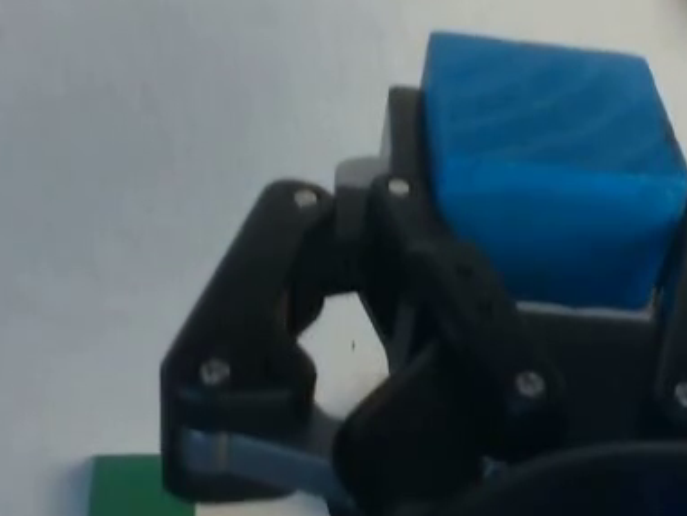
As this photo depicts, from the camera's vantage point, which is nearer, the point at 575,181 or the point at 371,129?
the point at 575,181

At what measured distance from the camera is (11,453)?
537 mm

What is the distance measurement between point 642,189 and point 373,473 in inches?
2.91

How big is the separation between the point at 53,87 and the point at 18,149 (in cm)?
3.2

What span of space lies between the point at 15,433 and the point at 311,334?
0.152m

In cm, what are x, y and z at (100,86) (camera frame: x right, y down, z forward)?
(-8.8, -6.2, 41.1)

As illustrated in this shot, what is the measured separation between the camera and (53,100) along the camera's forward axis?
41.3cm

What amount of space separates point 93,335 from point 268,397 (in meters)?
0.355

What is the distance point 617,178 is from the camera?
18.0 centimetres

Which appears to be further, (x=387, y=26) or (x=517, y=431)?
(x=387, y=26)

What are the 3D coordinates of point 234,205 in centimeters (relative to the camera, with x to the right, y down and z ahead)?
(-4.4, -2.1, 44.9)

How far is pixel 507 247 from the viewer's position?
0.187 m

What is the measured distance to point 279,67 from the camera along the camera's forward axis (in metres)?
0.410

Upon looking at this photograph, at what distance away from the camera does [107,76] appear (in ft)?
1.341

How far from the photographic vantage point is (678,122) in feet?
1.432

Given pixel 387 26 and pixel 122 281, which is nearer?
pixel 387 26

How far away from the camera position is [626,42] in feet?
1.351

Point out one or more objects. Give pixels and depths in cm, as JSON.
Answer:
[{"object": "blue cube", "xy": [552, 169], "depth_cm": 18.1}]
